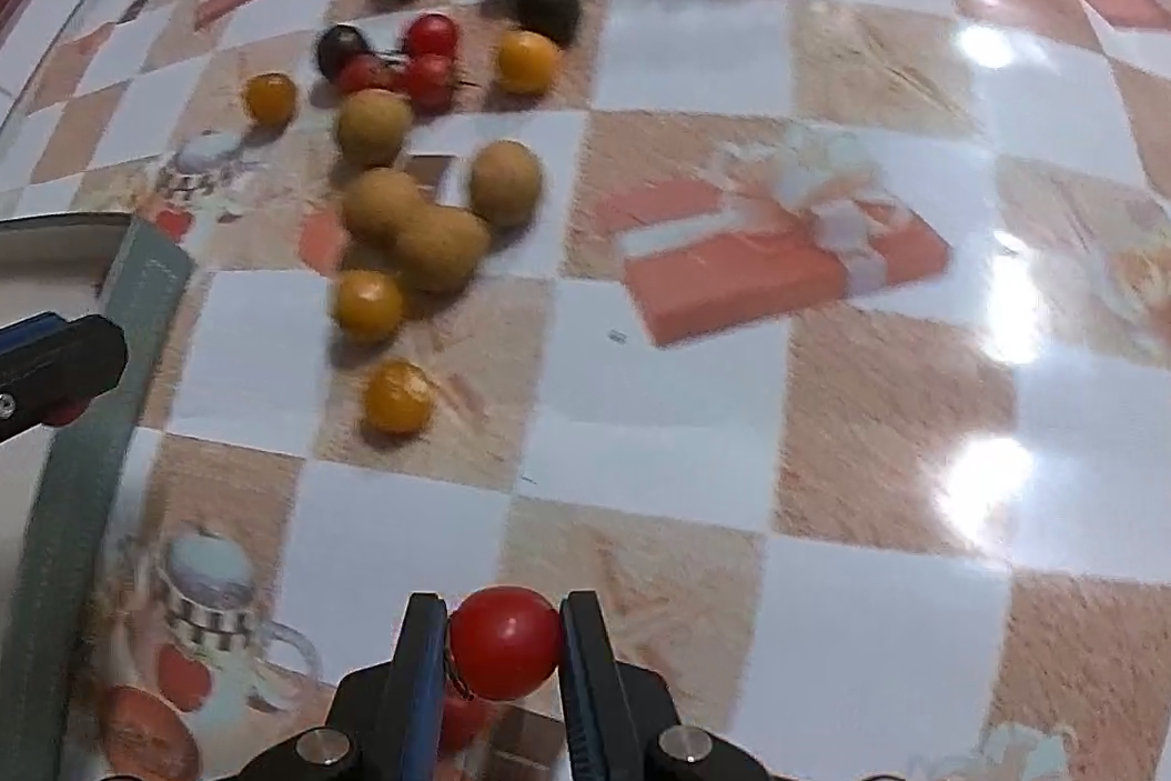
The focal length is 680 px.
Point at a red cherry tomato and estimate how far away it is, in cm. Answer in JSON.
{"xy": [505, 636], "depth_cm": 11.0}
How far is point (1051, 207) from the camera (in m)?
0.149
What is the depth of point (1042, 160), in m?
0.152
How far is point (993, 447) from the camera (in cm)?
14.3
